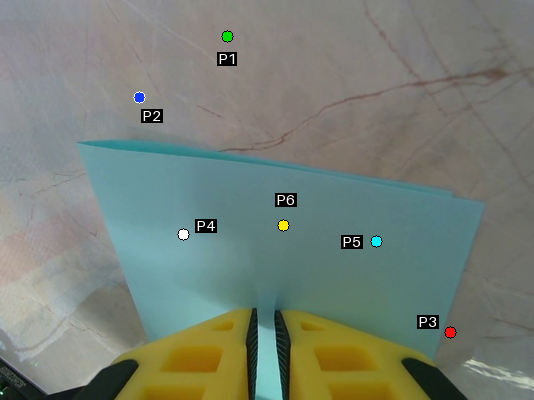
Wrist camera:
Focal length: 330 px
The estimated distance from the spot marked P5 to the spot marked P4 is 52 millimetres.
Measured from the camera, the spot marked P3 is 67 millimetres away.
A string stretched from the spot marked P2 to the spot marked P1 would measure 31 millimetres.
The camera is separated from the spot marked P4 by 91 millimetres.
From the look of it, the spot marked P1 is 63 millimetres from the camera.
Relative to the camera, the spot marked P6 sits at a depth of 73 millimetres.
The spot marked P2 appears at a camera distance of 82 millimetres.
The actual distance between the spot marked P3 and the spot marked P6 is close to 41 millimetres.
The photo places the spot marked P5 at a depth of 64 millimetres.
